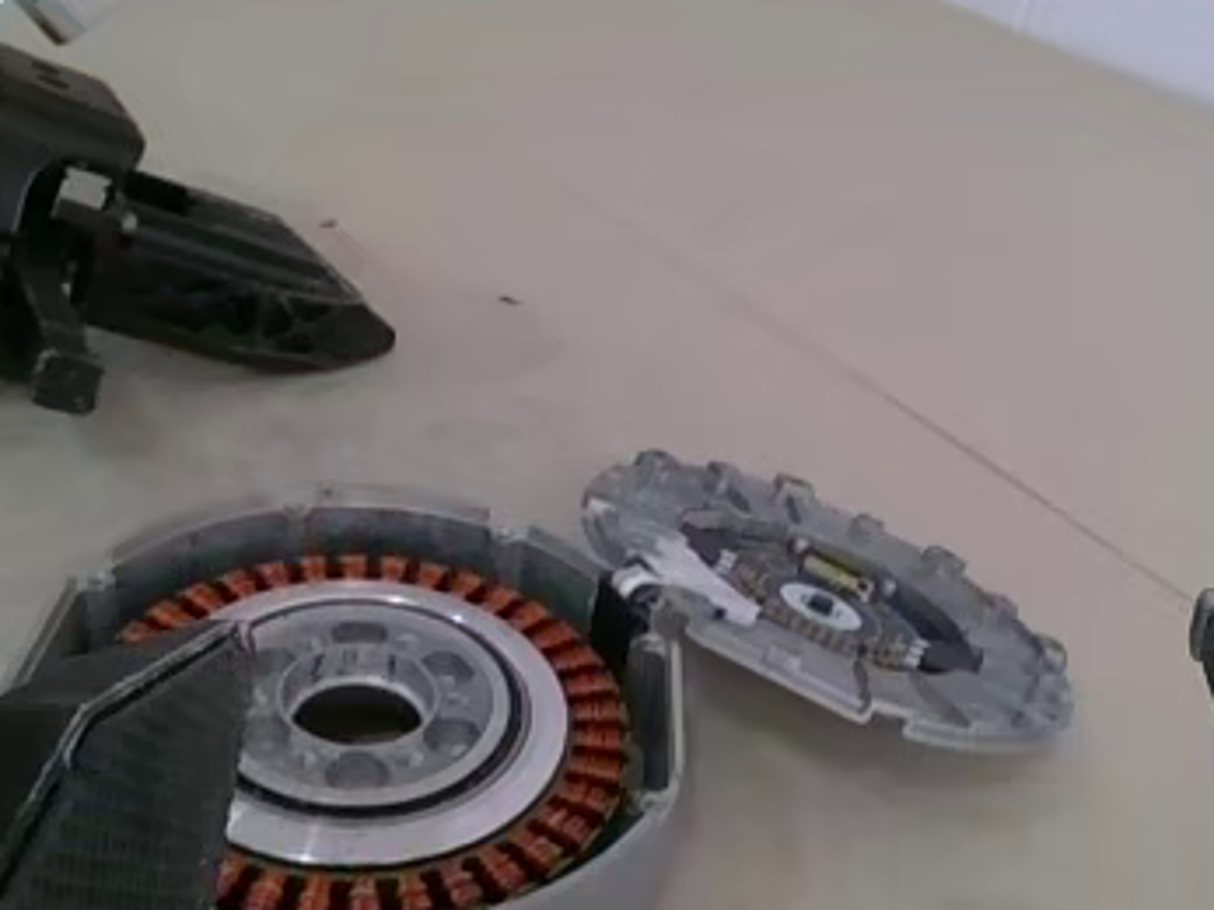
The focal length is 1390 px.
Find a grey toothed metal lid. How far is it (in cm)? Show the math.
Position in the image: (872, 624)
Edge pixels: (593, 487), (1068, 718)
Size in pixels = sqrt((1068 - 593)^2 + (718 - 487)^2) = 528 px
Physical size: about 8.9 cm
Distance from the camera = focal length * physical size / size in pixels = 1390 * 8.9 / 528 = 23.4 cm
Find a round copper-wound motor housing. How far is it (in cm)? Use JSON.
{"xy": [446, 862], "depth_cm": 16.8}
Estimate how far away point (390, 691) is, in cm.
19.3
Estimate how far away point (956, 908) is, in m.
0.201
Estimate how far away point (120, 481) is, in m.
0.265
